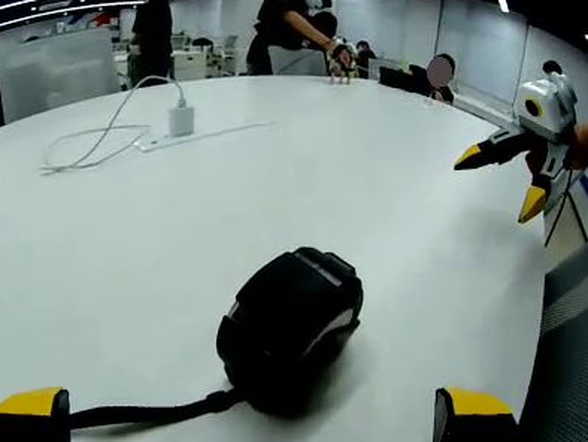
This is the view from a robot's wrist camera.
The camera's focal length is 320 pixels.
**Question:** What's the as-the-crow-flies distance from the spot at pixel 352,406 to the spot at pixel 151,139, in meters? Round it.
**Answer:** 0.53 m.

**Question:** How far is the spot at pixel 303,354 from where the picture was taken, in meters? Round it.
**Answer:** 0.14 m.

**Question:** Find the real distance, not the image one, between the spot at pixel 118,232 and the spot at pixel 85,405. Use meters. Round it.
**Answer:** 0.19 m.

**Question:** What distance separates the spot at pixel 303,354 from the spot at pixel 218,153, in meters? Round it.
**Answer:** 0.41 m.

